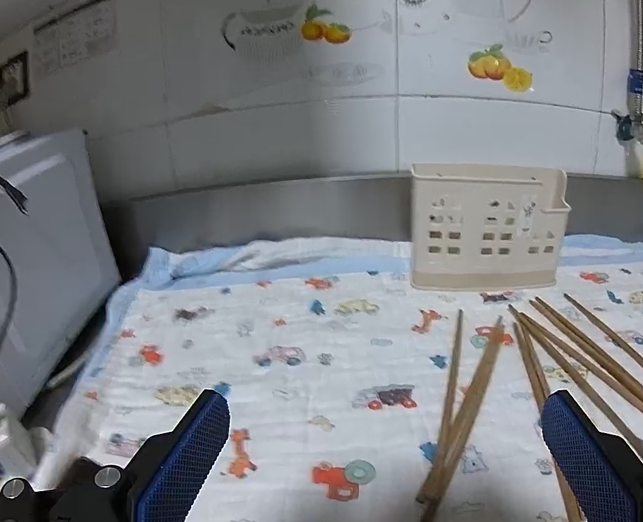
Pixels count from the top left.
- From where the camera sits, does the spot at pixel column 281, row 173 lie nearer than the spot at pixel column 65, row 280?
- no
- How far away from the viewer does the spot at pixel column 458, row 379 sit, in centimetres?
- 32.2 cm, roughly.
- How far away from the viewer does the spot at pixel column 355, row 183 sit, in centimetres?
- The depth is 52.2 cm.
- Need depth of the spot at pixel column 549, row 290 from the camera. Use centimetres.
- The depth is 42.9 cm.
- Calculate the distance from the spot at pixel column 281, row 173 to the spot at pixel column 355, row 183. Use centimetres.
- That's roughly 11.0 cm.
